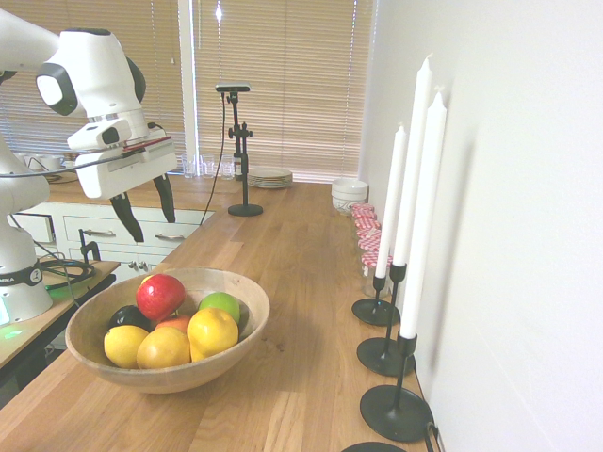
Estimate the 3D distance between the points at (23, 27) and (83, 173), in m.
0.363
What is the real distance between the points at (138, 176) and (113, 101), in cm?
12.9
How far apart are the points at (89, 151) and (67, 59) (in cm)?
14.6
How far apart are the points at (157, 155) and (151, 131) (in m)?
0.049
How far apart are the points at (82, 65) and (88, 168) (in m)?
0.155
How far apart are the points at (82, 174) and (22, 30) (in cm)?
35.7
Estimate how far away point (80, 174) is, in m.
0.578
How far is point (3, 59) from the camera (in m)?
0.697
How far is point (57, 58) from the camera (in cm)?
59.5
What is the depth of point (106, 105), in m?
0.585
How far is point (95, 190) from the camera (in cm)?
57.8
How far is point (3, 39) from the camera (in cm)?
67.8
